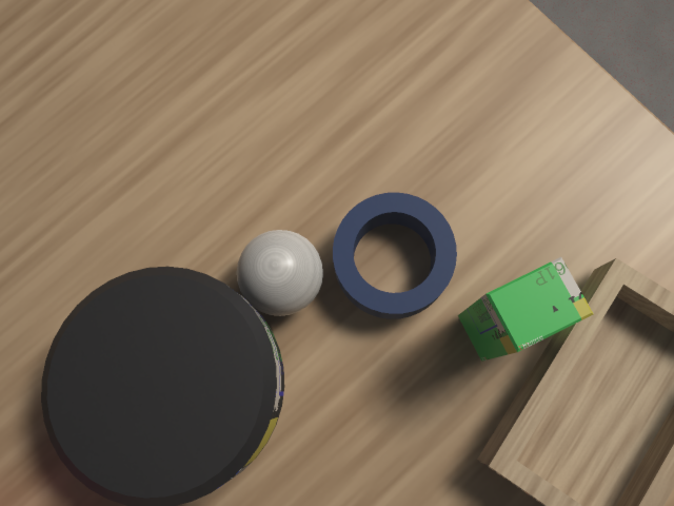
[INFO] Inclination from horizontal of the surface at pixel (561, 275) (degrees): 1
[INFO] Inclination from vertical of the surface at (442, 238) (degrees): 90
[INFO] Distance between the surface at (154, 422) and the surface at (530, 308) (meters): 0.133
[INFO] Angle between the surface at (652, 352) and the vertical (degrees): 90
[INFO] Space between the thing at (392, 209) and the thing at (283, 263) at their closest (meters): 0.005
